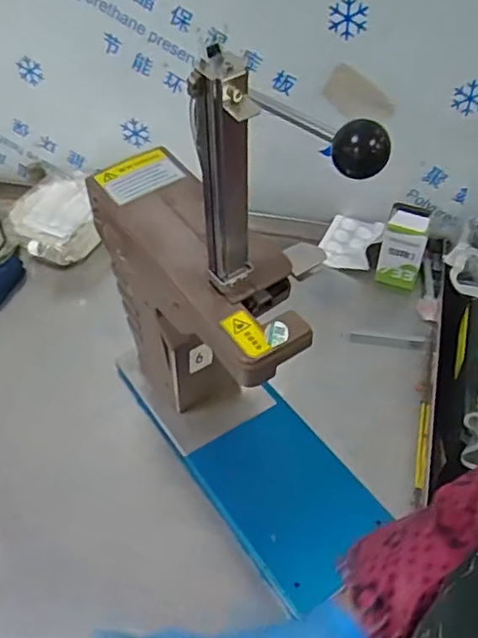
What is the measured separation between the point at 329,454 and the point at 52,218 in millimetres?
561

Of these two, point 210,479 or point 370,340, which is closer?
point 210,479

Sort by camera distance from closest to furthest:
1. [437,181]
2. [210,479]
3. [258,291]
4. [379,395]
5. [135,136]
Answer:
[258,291]
[210,479]
[379,395]
[437,181]
[135,136]

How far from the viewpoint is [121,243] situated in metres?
0.585

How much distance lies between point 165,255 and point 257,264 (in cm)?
11.9

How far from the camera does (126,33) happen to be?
0.869 meters

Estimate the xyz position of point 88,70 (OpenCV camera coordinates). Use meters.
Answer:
(-0.239, -0.394, 0.940)

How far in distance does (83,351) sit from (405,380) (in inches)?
20.67

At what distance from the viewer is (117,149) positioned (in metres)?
1.044

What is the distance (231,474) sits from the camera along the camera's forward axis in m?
0.707

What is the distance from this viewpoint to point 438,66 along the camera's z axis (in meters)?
0.811

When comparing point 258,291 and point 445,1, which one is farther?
point 445,1

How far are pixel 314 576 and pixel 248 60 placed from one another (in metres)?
0.700

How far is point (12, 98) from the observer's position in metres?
1.016

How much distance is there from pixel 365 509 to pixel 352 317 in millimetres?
303

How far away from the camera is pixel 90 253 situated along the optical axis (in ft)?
3.184

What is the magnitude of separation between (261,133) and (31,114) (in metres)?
0.438

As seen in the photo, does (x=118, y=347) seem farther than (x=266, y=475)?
Yes

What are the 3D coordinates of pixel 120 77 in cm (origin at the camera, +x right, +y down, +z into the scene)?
(-18.7, -37.9, 93.3)

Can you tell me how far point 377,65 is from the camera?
0.824 meters

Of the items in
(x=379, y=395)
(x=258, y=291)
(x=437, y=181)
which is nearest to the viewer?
(x=258, y=291)

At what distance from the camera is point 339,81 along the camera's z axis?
81.2 cm

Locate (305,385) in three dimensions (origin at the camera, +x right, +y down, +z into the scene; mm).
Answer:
(91, 92, 829)
